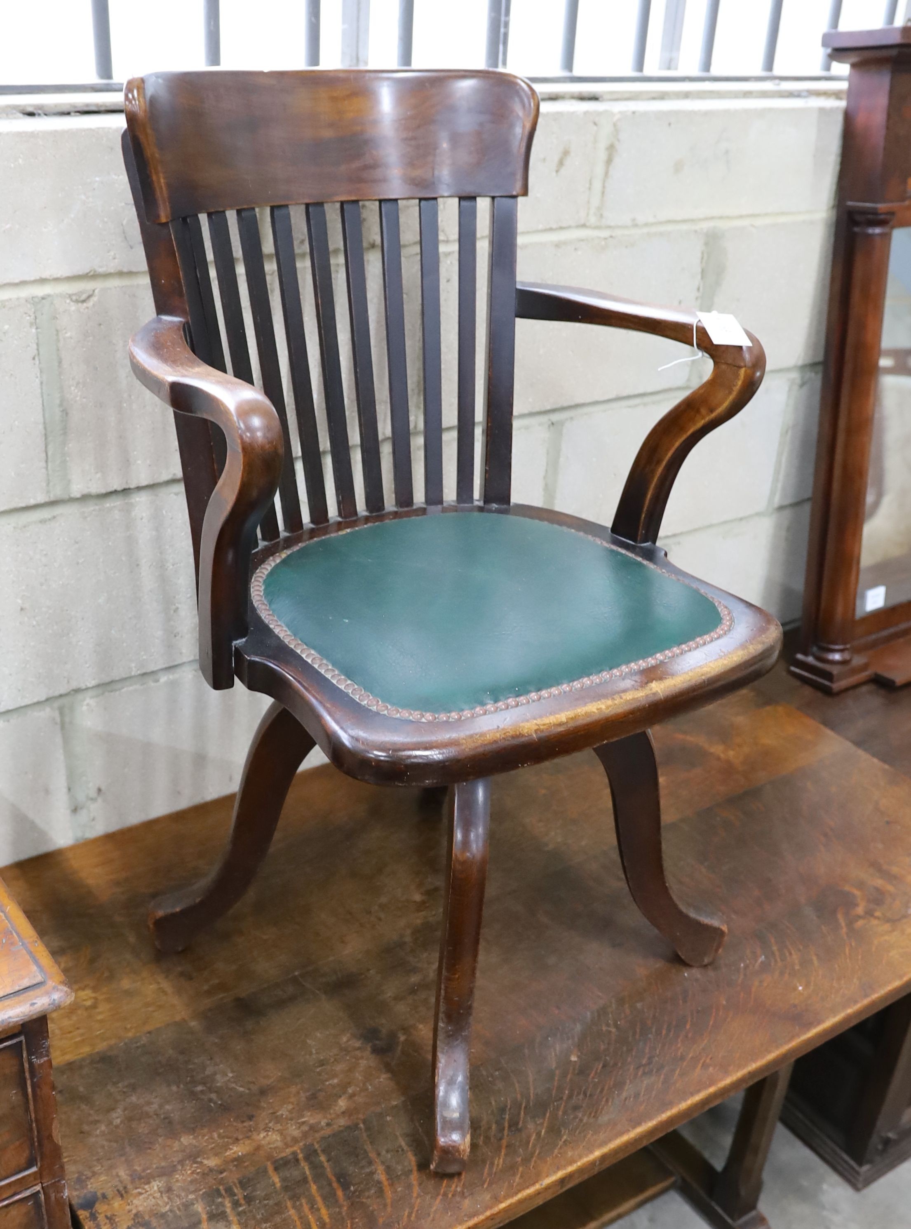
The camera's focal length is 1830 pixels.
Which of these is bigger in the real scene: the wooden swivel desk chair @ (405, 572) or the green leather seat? the wooden swivel desk chair
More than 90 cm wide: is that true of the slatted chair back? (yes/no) no
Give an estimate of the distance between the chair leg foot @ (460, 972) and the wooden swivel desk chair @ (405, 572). 36 cm
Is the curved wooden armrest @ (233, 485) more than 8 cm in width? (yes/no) no
